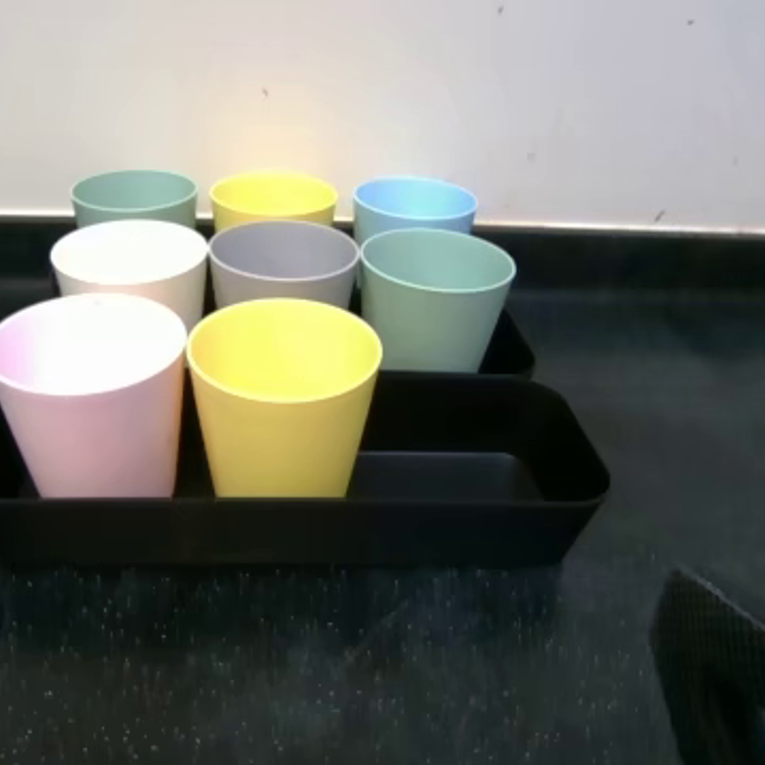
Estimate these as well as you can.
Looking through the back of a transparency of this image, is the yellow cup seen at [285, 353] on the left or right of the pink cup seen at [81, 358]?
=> left
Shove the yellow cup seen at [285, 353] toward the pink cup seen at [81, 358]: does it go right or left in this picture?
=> left
